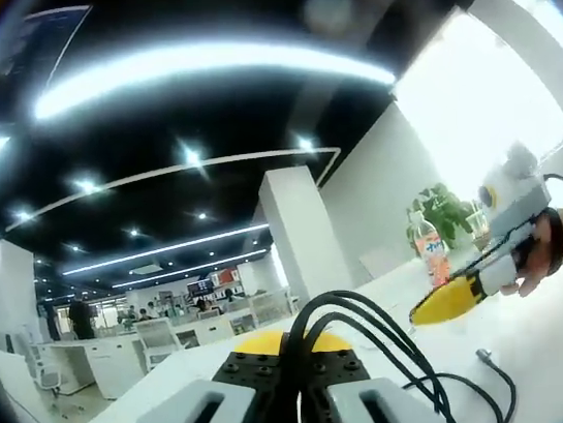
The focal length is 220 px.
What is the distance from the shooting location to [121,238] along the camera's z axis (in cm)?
356.6

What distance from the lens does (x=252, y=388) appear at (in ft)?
0.165

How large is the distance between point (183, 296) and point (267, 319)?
3527mm

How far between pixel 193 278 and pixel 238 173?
9.960 ft

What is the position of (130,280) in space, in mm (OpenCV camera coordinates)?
(-3912, 1707, 4443)

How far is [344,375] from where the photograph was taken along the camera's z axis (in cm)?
5.7

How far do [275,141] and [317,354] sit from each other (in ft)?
10.251

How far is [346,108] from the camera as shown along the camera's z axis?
8.924 feet

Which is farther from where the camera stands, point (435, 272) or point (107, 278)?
point (107, 278)

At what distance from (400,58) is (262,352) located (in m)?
3.182

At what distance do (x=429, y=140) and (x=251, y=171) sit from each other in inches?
102.77

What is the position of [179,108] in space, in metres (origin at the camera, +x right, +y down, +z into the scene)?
(-1.124, -1.140, 2.020)

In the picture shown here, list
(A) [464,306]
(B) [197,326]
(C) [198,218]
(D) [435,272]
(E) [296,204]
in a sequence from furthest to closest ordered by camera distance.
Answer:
1. (C) [198,218]
2. (E) [296,204]
3. (B) [197,326]
4. (D) [435,272]
5. (A) [464,306]

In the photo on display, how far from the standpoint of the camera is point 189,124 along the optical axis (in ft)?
7.488

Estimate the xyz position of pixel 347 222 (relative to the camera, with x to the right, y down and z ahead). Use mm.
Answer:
(1209, 202, 3880)

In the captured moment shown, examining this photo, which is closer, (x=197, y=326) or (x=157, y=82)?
(x=157, y=82)

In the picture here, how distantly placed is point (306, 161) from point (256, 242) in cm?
248.7

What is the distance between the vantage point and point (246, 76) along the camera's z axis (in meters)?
1.968

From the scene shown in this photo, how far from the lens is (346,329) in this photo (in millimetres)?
451

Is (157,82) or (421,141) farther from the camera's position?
(421,141)

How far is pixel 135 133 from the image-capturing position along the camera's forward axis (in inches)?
80.04

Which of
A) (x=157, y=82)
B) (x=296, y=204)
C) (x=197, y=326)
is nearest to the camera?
(x=157, y=82)

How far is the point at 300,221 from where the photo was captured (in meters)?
2.989
